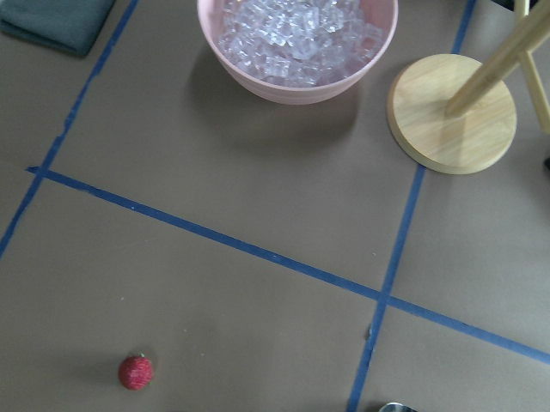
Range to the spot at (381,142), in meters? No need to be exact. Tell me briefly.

Somewhere near 0.46 meters.

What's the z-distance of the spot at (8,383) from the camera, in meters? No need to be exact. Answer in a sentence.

I'd say 0.39 meters.

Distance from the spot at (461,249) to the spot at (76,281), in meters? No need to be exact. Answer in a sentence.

They're about 0.41 meters apart.

